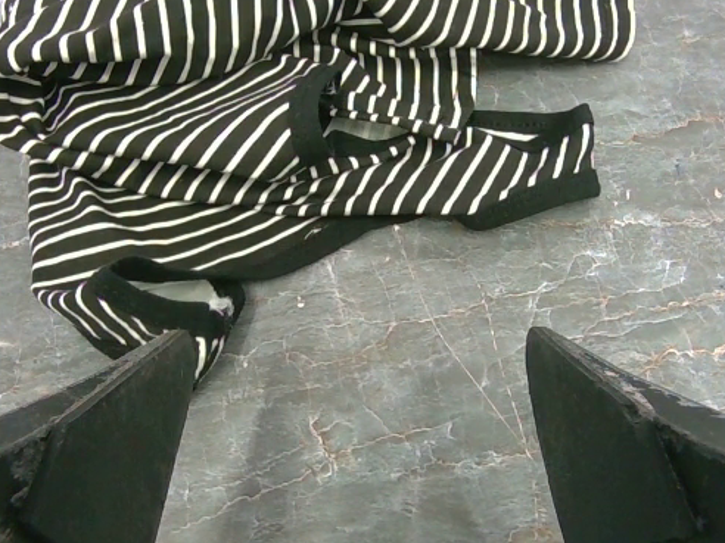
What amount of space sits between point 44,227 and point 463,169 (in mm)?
172

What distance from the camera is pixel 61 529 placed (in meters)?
0.084

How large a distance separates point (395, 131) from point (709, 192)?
0.142 m

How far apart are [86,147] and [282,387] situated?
12.4cm

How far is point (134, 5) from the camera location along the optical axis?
0.240 metres

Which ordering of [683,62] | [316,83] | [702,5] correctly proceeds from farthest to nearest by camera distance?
1. [702,5]
2. [683,62]
3. [316,83]

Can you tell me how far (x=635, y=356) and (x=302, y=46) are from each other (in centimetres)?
19.7

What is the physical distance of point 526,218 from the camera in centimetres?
24.8

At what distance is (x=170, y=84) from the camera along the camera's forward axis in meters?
0.250

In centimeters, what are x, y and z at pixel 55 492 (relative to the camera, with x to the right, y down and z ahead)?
(-4.4, 3.2, 8.3)

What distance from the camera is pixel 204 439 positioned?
0.205 meters

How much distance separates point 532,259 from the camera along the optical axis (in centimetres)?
23.7

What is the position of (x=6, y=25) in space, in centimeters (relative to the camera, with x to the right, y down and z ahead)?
(-15.1, -10.4, 24.2)

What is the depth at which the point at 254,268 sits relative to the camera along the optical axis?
23.6 centimetres

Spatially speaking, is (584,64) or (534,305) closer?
(534,305)

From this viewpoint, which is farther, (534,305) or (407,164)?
(407,164)

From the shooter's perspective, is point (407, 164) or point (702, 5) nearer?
point (407, 164)

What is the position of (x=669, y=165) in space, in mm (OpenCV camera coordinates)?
(140, -48, 260)

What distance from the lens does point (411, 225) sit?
24.9cm

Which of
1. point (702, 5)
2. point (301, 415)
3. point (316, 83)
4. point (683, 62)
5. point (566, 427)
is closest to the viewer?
point (566, 427)

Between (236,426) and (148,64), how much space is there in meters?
0.150

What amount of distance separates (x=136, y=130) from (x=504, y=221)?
15.2cm

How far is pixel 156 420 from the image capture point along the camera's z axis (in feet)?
0.401
